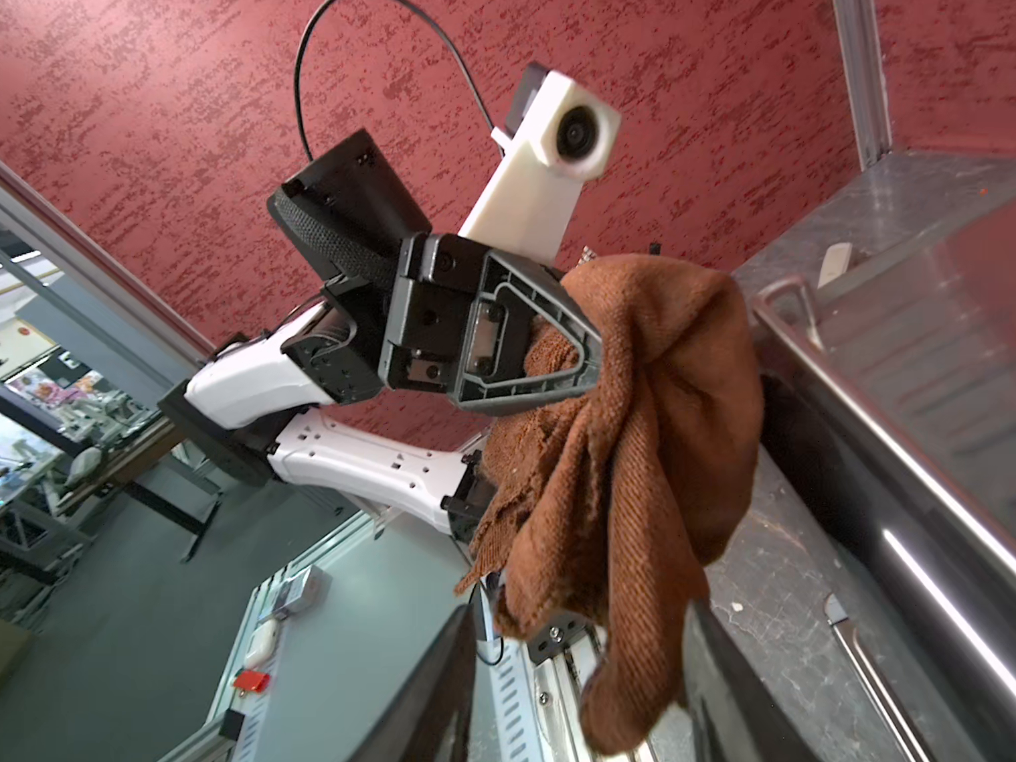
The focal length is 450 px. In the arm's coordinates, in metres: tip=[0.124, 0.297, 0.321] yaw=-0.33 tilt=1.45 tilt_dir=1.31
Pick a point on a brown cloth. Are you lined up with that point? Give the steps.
Brown cloth: pixel (623, 469)
Spot straight below the gripper: (605, 662)
Offset right in the picture: about 0.014 m
Offset up in the picture: about 0.039 m
Picture right, in the arm's axes = (cos(yaw), sin(yaw)) = (cos(-0.33), sin(-0.33)) = (0.946, -0.324)
Picture up, in the arm's axes = (-sin(yaw), cos(yaw)) = (0.324, 0.946)
Move = offset right * picture right + offset up * picture up = 0.014 * (0.946, -0.324) + 0.039 * (0.324, 0.946) = (0.026, 0.032) m
New position = tip + move = (0.124, 0.297) + (0.026, 0.032) = (0.150, 0.329) m
Distance to move = sqrt(0.026^2 + 0.032^2) = 0.041 m
Lined up (within 0.02 m)? 0.041 >= 0.02, so no
